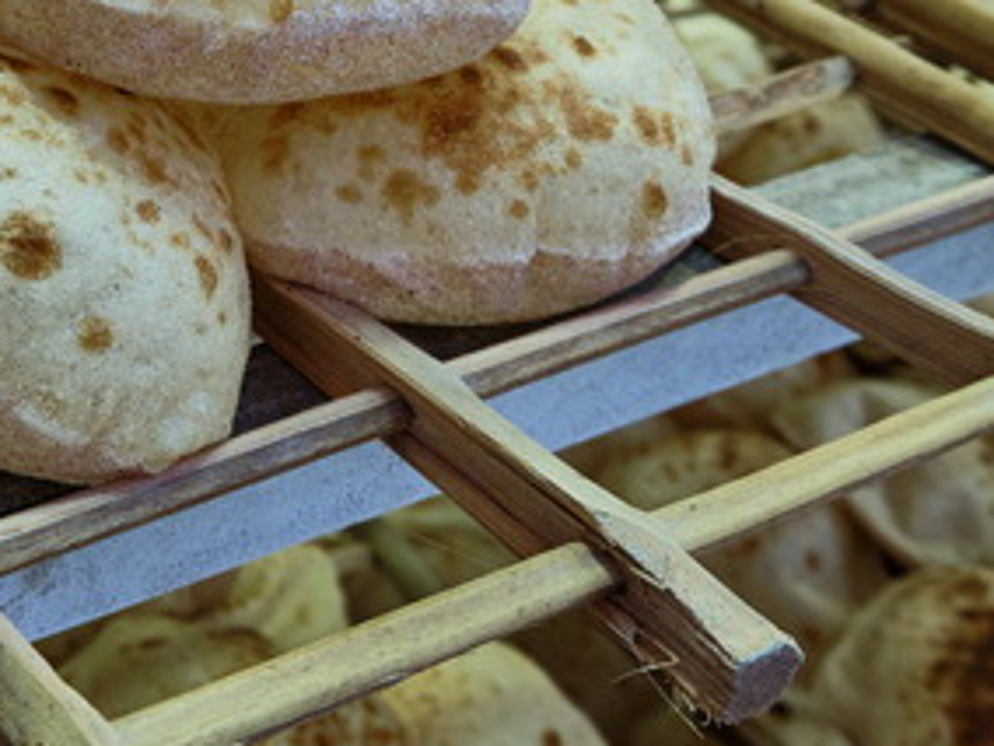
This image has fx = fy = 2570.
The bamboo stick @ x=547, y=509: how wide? Approximately 0.023 m.
